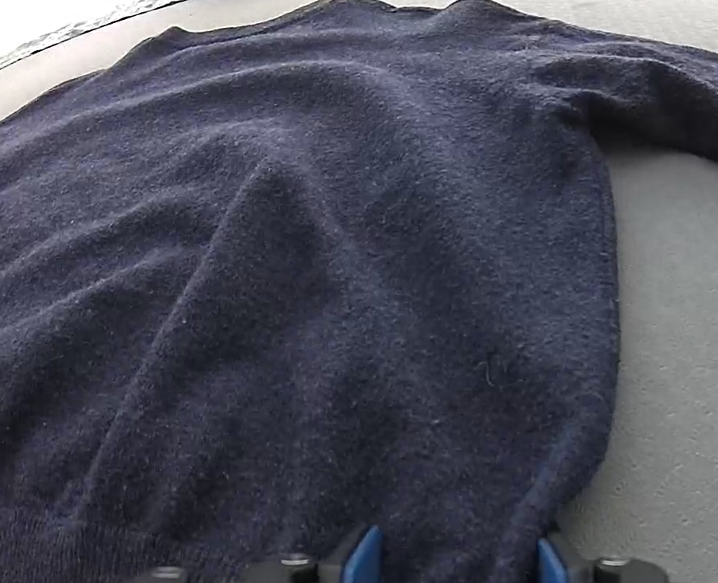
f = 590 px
Q1. From the camera, how far is the spot at pixel column 339, row 13? In cm, please. Just the number.
A1. 44.8

Q2. Which has more distance from the camera: the spot at pixel column 693, row 448 or the spot at pixel column 280, row 60?
A2. spot at pixel column 280, row 60

Q3. What's the distance to the spot at pixel column 614, row 213 from the camera position? In cm, please. Just the number.
A3. 21.9

Q4. Tell me: the spot at pixel column 321, row 522 or the spot at pixel column 319, row 442, which is nearer the camera?
A4. spot at pixel column 321, row 522

Q5. If you measured straight from the spot at pixel column 339, row 13 to the spot at pixel column 614, row 213 with a ruler, what would you get? In cm, please. Just the number.
A5. 32.4

